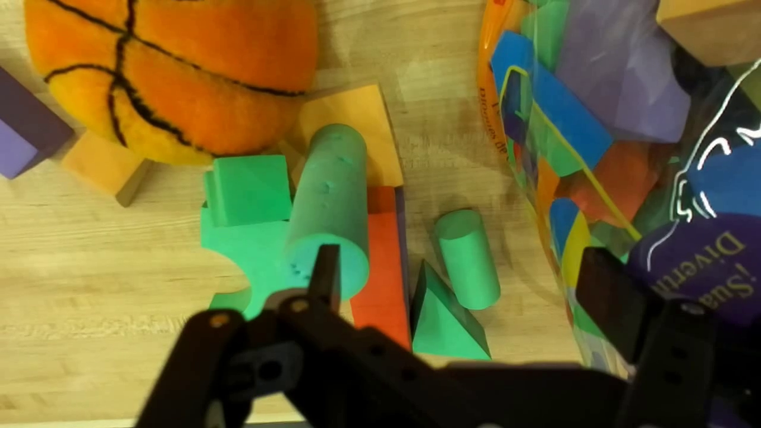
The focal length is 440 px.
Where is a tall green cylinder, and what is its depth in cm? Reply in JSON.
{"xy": [329, 214], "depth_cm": 18.4}
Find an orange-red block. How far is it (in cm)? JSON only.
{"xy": [379, 304], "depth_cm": 29.3}
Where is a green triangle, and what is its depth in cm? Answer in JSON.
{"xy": [447, 330], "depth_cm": 35.6}
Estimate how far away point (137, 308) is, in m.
0.401
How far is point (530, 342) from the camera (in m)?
0.418
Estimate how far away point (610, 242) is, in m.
0.153
